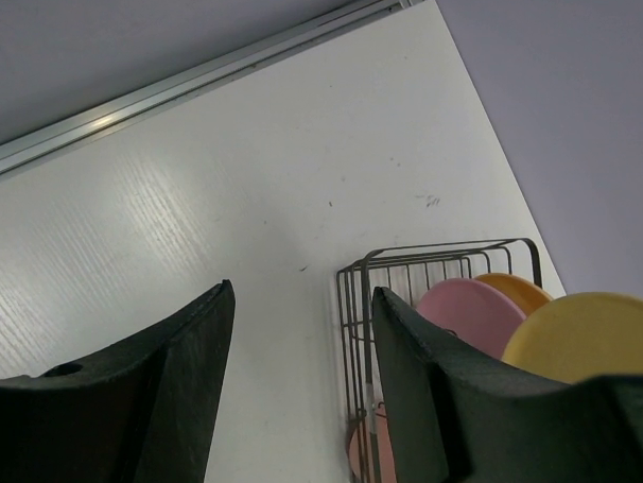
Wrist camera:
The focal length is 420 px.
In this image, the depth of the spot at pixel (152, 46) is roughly 15 inches.
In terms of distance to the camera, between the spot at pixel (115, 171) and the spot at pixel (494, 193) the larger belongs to the spot at pixel (494, 193).
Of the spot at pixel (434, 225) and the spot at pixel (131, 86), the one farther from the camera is the spot at pixel (434, 225).
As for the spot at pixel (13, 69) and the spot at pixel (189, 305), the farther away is the spot at pixel (13, 69).
